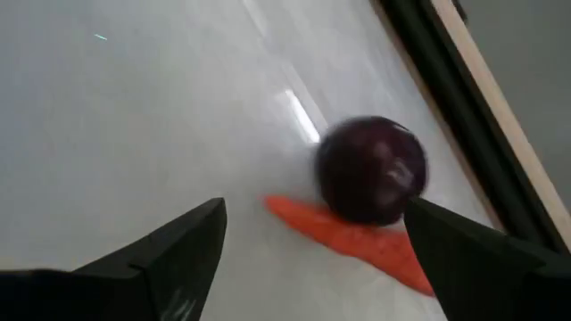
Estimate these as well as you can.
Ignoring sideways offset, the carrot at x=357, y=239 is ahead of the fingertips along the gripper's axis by 7.6 cm.
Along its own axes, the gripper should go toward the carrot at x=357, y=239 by 3.7 cm to the right and 6.4 cm down.
